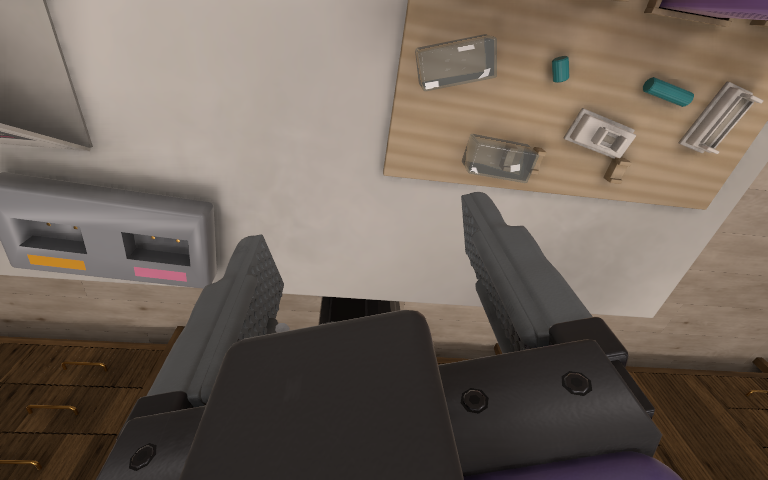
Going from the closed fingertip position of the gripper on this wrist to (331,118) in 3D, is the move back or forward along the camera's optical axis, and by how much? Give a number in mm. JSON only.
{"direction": "forward", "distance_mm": 180}

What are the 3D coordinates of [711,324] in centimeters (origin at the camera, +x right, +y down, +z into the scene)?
(159.0, 41.0, 179.6)

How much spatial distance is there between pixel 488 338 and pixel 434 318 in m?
0.31

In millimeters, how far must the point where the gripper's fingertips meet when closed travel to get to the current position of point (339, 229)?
250

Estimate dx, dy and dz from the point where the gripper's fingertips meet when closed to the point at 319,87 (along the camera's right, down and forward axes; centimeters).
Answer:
(-4.9, -13.4, 16.5)

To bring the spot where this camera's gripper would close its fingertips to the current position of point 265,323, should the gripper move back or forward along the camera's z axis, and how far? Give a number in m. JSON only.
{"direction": "back", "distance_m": 0.020}

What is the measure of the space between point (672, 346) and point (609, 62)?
6.958 feet

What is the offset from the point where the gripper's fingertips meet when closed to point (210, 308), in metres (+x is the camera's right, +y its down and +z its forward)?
(-0.047, 0.021, -0.042)

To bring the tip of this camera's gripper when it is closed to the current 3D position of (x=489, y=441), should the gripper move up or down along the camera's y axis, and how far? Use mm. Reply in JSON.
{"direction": "down", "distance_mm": 31}

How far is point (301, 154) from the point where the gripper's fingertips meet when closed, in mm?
226

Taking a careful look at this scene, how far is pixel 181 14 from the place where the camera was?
0.29 metres

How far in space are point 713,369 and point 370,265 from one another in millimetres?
2476

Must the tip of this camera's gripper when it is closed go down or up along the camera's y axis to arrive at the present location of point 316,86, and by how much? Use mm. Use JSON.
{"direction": "up", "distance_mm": 135}

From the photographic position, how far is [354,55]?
311 mm

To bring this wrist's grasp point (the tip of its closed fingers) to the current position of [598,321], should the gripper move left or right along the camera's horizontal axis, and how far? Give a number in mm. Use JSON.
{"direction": "right", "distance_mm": 56}

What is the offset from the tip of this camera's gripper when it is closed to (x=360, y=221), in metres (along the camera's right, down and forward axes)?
(-0.018, -0.021, 0.242)

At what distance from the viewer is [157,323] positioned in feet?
5.22

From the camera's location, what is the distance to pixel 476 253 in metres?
0.14

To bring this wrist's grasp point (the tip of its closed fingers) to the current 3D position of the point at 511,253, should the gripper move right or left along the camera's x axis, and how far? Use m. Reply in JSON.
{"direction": "right", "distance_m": 0.045}

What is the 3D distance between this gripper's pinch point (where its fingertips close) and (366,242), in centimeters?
25.8
